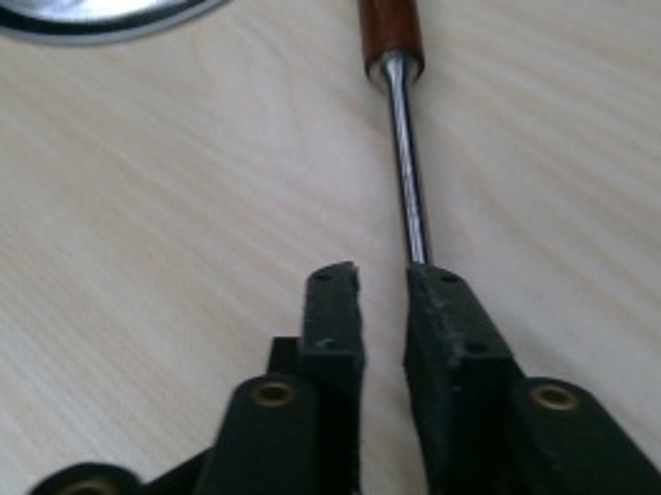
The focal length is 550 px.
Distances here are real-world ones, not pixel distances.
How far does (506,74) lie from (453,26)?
0.96 inches

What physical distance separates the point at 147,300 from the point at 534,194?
0.110 metres

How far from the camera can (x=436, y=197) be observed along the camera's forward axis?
154 mm

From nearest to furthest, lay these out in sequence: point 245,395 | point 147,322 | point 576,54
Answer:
point 245,395 → point 147,322 → point 576,54

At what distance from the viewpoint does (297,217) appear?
0.154 meters

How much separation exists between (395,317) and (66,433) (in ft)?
0.288

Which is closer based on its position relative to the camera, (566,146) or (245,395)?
(245,395)

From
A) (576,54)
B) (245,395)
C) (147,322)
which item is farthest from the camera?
(576,54)

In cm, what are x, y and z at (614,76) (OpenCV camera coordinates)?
(8.5, -5.1, 16.6)

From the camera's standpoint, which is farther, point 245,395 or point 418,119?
point 418,119

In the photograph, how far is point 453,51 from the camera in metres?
0.173

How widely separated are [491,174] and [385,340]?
0.057 meters

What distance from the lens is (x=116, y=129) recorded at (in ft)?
0.556

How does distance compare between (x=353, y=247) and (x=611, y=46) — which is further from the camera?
(x=611, y=46)

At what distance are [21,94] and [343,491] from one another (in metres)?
0.166

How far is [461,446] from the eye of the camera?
2.91 inches

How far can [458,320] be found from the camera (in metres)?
0.081

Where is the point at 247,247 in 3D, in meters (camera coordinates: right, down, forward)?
(-0.023, 0.000, 0.151)

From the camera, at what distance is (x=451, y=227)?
0.492 feet

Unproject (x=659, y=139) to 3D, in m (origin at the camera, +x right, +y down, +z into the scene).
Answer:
(0.094, -0.031, 0.156)

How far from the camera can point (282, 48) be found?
178 millimetres

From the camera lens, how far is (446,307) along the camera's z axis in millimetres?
85

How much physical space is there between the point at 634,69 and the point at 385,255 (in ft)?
0.318
